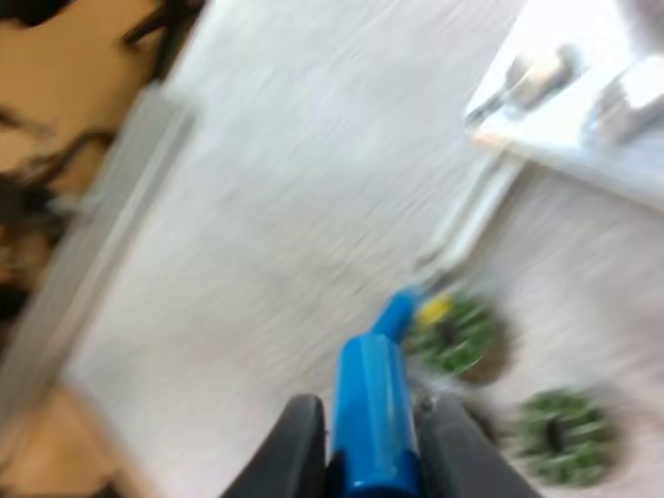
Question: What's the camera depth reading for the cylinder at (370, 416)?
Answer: The camera is 113 mm from the cylinder at (370, 416).

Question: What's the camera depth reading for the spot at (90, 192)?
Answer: The camera is 572 mm from the spot at (90, 192).

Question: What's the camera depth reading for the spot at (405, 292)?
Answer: The camera is 361 mm from the spot at (405, 292).

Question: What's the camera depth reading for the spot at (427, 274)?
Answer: The camera is 369 mm from the spot at (427, 274).

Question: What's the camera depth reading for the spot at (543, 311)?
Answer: The camera is 323 mm from the spot at (543, 311).

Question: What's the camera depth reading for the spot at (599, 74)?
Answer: The camera is 283 mm from the spot at (599, 74).

